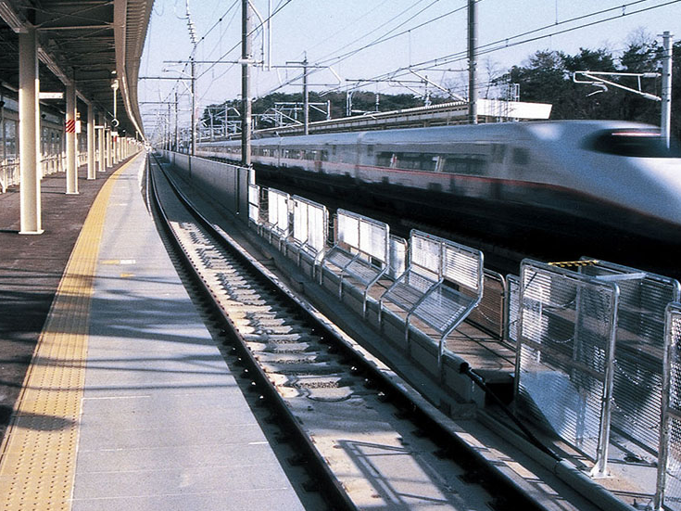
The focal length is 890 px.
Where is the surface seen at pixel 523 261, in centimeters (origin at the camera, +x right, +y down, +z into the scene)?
(131, 4, 650)

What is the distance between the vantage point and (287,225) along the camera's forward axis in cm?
1564

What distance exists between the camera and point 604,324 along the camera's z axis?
539 centimetres

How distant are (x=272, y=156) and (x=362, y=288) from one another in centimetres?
2706

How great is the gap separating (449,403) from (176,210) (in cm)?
2179

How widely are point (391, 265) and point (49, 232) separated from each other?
1053 cm

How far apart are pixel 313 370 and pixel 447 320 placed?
1.29 m

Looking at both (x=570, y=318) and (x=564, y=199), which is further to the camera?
(x=564, y=199)

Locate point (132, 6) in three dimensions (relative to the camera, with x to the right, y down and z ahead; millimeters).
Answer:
(-3854, -4614, 16269)

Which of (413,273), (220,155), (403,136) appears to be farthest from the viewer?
(220,155)

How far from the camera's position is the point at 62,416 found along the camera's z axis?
628 centimetres

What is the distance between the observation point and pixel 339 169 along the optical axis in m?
25.9

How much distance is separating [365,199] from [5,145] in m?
15.0

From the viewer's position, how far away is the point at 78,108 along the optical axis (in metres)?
47.1

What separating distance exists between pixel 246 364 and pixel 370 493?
10.3ft

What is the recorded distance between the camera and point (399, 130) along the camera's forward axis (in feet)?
69.1

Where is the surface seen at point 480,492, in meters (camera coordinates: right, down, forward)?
(0.80, 1.36, 5.22)

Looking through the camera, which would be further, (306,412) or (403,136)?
(403,136)

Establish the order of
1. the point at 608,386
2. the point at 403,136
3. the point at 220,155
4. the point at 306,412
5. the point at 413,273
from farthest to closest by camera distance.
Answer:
the point at 220,155 > the point at 403,136 > the point at 413,273 > the point at 306,412 > the point at 608,386

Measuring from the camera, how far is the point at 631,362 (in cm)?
547

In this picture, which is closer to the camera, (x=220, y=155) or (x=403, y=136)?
(x=403, y=136)

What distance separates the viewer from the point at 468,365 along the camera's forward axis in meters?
6.83

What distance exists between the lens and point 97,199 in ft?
89.8
